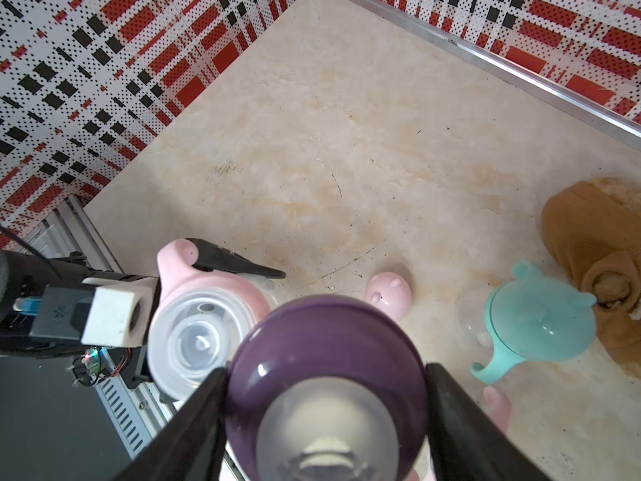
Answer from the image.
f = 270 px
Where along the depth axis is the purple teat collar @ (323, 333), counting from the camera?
77 millimeters
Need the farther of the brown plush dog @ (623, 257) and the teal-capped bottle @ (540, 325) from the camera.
the brown plush dog
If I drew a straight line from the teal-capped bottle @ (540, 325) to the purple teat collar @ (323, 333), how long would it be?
222 millimeters
